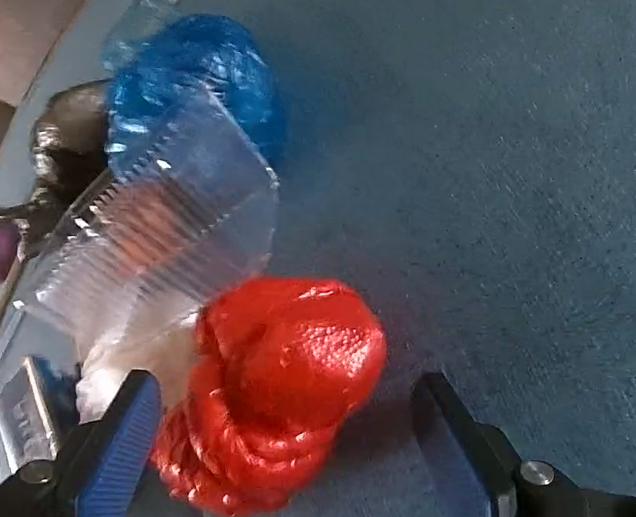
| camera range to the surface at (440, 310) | 5.3 inches |
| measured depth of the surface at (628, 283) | 4.1 inches |
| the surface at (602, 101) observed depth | 4.7 inches |
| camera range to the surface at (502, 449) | 3.4 inches |
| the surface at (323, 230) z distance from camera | 6.6 inches |
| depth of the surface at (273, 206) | 7.1 inches |
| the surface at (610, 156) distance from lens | 4.5 inches |
